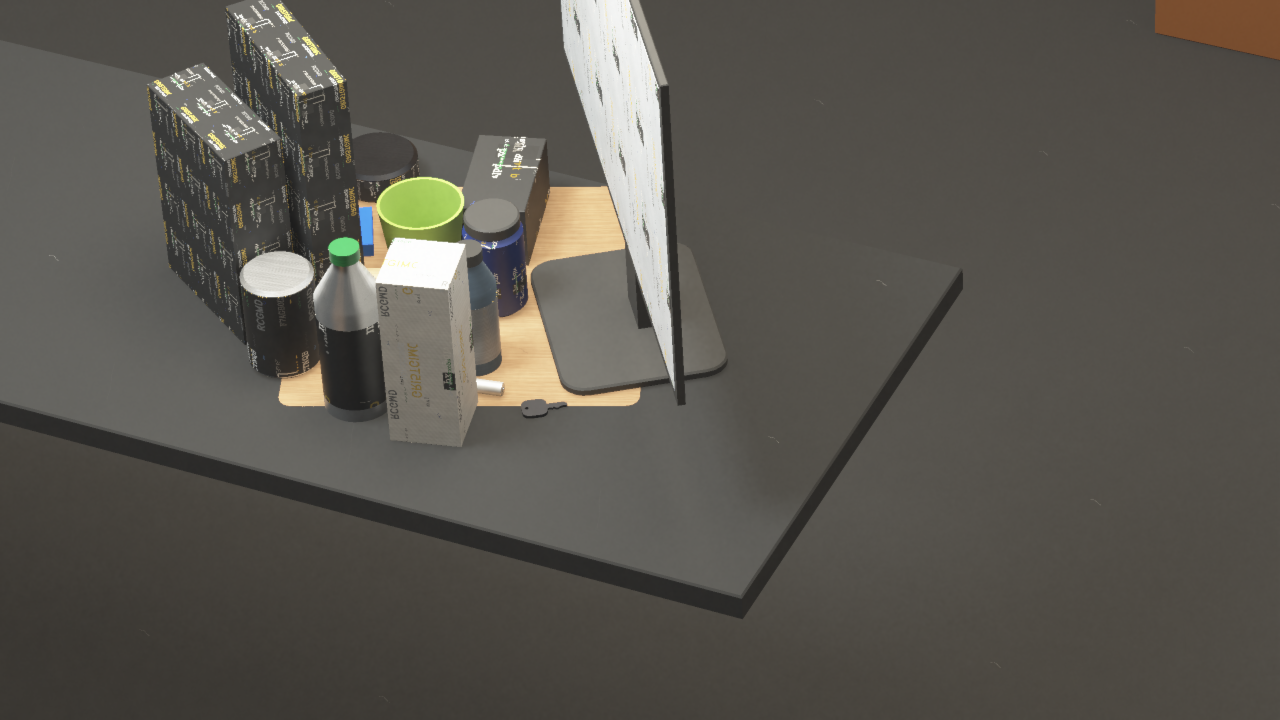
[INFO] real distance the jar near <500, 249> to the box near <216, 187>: 29 centimeters.
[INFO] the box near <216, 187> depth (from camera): 559 centimeters.
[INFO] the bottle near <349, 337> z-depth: 552 centimeters.
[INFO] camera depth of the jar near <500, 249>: 565 centimeters.
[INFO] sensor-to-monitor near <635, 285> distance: 564 centimeters.
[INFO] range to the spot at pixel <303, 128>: 555 centimeters.
